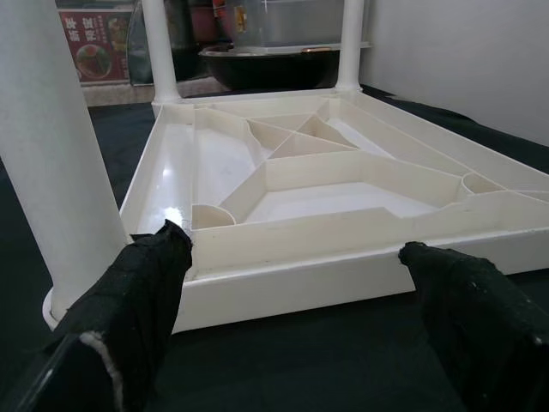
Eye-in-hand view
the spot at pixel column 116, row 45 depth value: 949 mm
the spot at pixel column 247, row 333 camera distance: 187 mm
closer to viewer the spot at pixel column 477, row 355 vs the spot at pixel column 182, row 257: the spot at pixel column 477, row 355
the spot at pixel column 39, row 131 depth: 122 mm
